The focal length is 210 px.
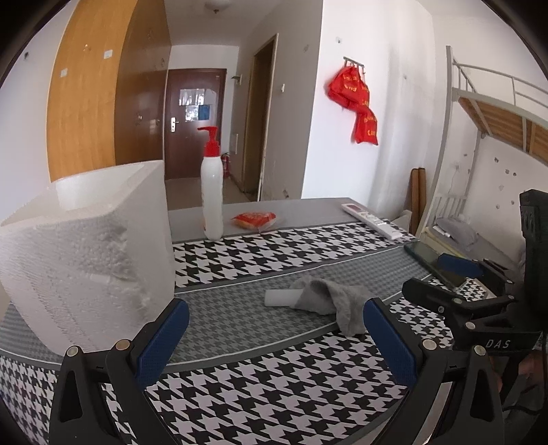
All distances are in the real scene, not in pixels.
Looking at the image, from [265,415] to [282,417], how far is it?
15 mm

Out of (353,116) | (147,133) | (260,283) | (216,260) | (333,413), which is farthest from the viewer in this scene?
(147,133)

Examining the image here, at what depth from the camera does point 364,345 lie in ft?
0.68

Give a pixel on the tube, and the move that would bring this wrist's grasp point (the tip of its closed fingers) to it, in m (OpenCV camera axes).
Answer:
[283,297], offset (0.009, 0.039, 0.125)

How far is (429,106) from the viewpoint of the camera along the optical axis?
5.002 feet

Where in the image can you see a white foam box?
(86, 260)

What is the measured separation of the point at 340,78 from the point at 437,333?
148.7 cm

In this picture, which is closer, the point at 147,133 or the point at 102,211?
the point at 102,211

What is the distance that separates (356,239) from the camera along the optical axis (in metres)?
0.43

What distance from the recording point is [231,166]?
11.351 feet

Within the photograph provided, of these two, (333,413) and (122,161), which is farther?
(122,161)

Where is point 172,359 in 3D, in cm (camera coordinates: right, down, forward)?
(-10.5, 12.4, 17.0)

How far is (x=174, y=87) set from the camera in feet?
8.48

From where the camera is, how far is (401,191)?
6.383 feet

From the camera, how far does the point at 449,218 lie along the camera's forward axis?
130.3 cm

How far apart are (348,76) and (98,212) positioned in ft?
5.19

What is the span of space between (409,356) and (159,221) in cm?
23.5

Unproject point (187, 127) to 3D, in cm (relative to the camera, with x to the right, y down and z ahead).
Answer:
(-153.1, -192.3, 307.9)

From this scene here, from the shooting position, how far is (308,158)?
1375mm
